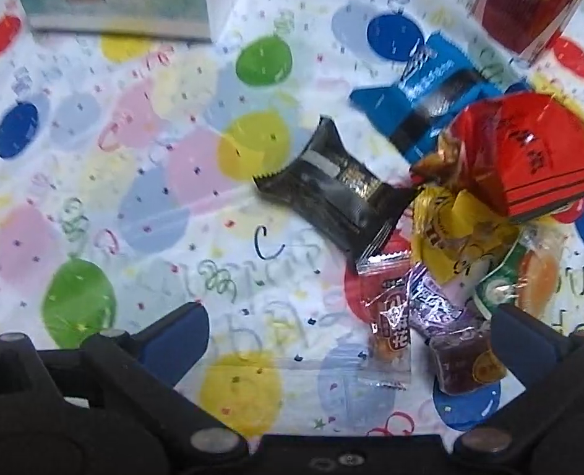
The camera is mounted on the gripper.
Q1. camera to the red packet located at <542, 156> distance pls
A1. around 17.8 cm

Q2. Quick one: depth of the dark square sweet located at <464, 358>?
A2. around 19.4 cm

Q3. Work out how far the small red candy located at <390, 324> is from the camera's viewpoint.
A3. around 21.6 cm

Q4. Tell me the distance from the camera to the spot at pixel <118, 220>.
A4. around 24.7 cm

